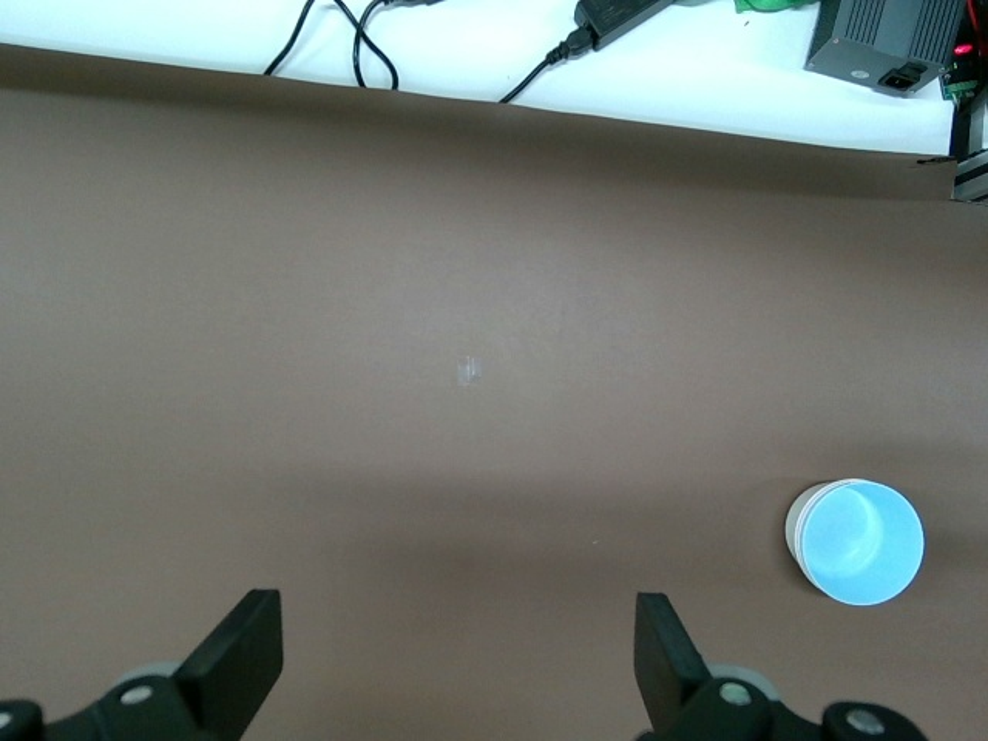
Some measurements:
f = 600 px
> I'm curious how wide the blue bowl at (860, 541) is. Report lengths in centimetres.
~12.9 cm
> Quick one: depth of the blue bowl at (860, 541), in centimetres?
~61.6 cm
